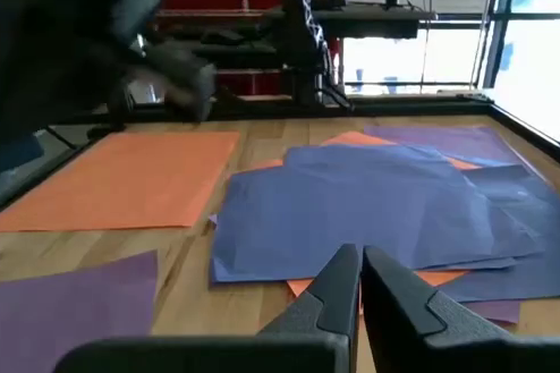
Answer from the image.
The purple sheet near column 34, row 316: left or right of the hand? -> left
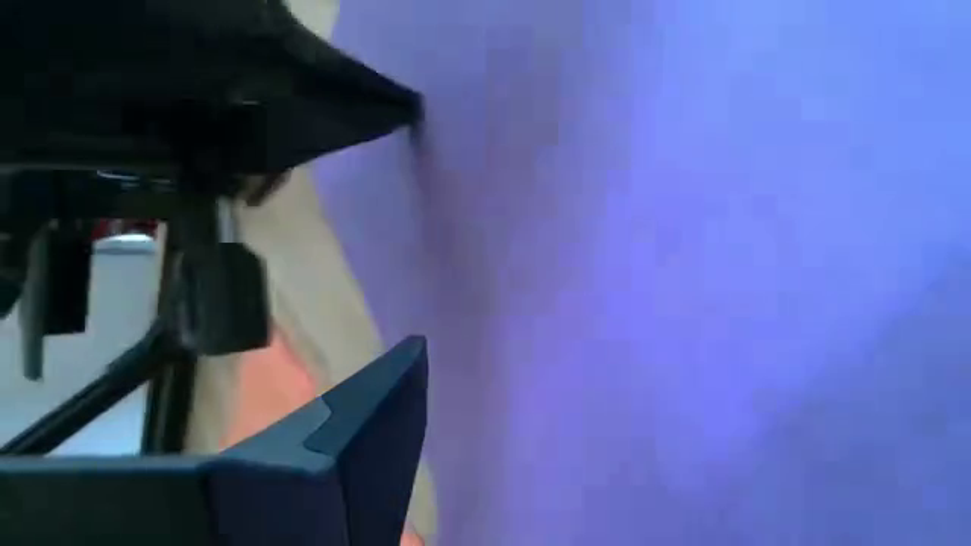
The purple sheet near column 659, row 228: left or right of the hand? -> right
